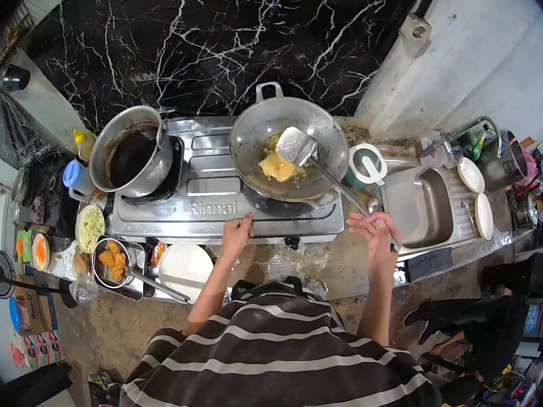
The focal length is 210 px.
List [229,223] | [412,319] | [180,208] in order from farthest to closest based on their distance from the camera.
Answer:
1. [412,319]
2. [180,208]
3. [229,223]

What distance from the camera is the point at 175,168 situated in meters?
0.574

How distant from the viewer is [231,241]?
467 mm

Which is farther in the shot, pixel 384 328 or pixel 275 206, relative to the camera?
pixel 275 206

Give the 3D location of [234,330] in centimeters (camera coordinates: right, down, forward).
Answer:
(-5.9, 19.6, 28.3)

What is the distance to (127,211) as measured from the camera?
543mm

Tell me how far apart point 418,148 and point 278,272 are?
74.7cm

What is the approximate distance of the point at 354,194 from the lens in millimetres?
713

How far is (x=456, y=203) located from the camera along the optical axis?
0.691 meters

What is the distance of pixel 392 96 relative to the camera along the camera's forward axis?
0.550m

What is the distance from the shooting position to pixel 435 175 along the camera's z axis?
80.8 centimetres

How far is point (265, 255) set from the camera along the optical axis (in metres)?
0.648

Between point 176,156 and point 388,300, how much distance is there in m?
0.646

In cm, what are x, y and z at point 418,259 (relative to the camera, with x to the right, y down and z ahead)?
(54.4, 21.1, 63.2)

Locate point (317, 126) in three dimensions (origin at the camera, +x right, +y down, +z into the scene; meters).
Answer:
(0.126, -0.215, 0.554)

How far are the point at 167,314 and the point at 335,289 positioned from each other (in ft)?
4.434

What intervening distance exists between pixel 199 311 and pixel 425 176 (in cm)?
107.0

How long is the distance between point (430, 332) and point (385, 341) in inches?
67.96

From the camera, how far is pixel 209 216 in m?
0.545

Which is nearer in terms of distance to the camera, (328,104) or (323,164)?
(323,164)

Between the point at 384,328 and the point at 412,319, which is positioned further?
the point at 412,319

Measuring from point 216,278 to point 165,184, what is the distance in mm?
315

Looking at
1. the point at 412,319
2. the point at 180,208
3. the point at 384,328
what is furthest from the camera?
the point at 412,319
